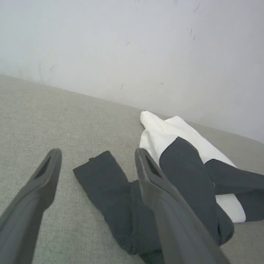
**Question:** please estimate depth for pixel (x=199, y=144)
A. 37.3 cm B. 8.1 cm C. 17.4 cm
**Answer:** A. 37.3 cm

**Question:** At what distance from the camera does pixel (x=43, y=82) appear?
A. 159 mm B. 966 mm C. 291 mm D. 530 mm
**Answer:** D. 530 mm

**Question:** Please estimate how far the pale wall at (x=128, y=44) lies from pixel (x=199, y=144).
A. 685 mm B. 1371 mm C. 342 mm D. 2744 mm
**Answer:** C. 342 mm

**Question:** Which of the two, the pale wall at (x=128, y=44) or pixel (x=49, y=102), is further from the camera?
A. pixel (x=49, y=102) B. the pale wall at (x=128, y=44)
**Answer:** B. the pale wall at (x=128, y=44)

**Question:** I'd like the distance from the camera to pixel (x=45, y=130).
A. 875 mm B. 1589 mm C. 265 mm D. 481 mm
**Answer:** C. 265 mm

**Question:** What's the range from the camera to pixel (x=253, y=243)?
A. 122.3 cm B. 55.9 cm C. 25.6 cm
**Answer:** C. 25.6 cm

